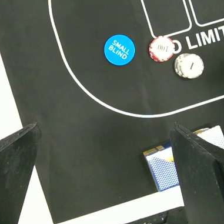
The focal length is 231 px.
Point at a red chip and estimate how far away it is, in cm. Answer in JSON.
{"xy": [161, 48], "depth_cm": 37.5}
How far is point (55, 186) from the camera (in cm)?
37.7
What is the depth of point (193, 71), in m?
0.38
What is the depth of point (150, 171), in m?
0.37
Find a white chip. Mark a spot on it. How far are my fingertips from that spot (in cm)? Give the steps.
Where the fingertips would meet: pixel (104, 130), depth ≈ 14.9 cm
White chip: pixel (189, 65), depth ≈ 37.5 cm
Ahead = object depth - fingertip depth = 37.5 - 14.9 = 22.6 cm
Right of the fingertips ≈ 12.8 cm
Down from the fingertips ≈ -7.7 cm
Total distance = sqrt(ahead^2 + right^2 + down^2) = sqrt(22.6^2 + 12.8^2 + (-7.7)^2) = 27.1 cm
